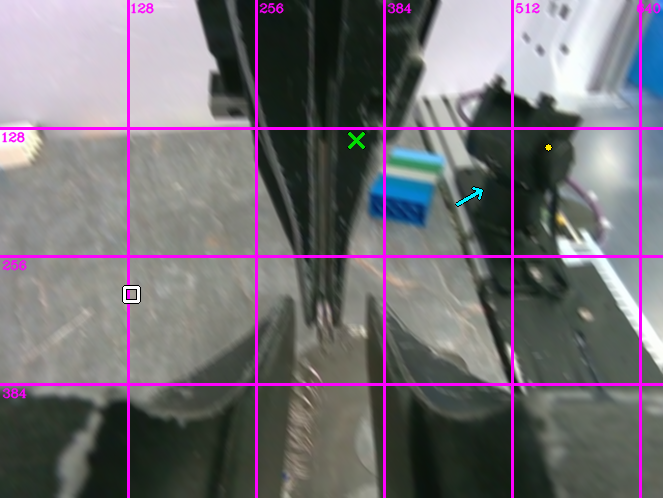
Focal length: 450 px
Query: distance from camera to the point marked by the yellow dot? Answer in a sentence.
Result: The point marked by the yellow dot appears at a camera distance of 36.8 cm.
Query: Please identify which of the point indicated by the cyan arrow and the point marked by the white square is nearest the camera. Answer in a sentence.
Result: Measured from the camera, the closer of the point indicated by the cyan arrow and the point marked by the white square is the point marked by the white square.
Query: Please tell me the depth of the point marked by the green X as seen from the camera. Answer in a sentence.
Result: The camera is separated from the point marked by the green X by 13.1 cm.
